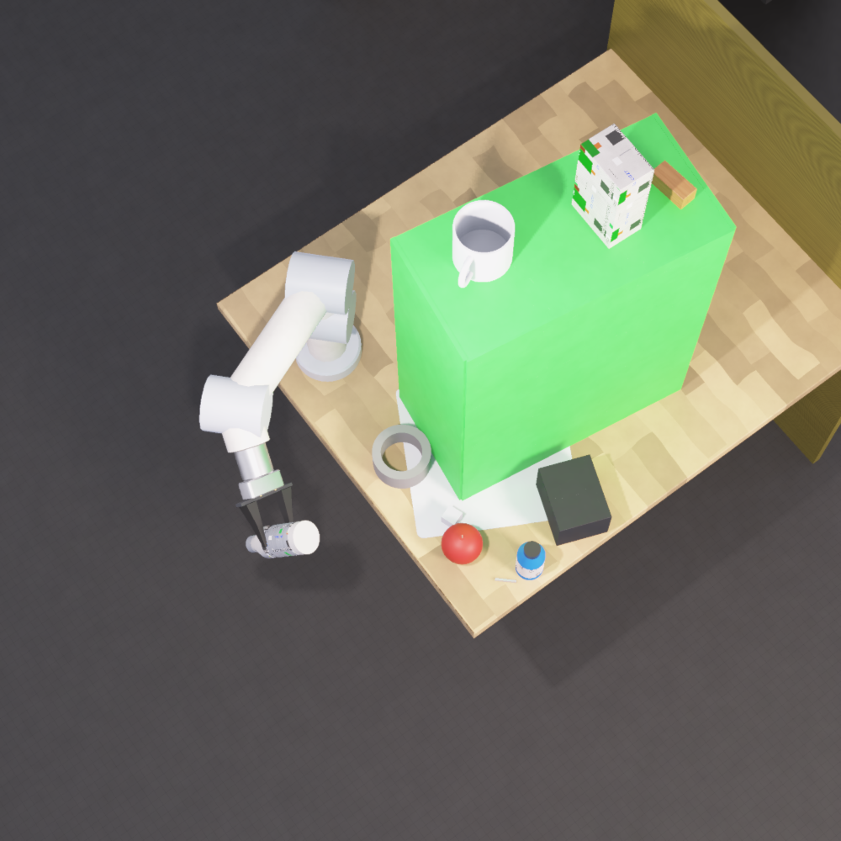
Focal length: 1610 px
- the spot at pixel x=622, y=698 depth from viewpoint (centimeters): 347
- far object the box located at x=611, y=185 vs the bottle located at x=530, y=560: bottle
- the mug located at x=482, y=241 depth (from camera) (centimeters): 246
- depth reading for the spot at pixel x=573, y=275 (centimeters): 244
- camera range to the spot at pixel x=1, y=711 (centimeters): 348
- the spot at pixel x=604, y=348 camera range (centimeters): 263
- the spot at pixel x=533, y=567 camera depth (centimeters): 282
